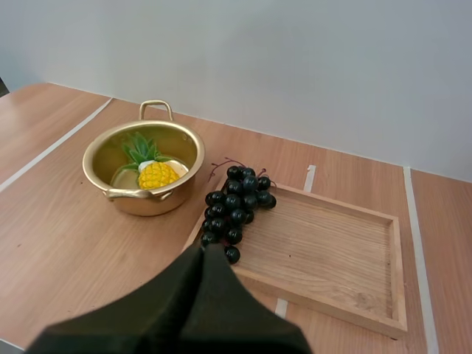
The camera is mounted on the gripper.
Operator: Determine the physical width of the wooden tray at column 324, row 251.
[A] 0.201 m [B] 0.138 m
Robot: A
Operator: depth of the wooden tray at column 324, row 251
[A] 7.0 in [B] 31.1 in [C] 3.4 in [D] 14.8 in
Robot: D
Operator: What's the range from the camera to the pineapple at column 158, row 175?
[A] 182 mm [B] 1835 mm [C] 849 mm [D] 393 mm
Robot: D
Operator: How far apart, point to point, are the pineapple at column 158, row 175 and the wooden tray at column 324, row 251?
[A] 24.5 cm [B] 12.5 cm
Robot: A
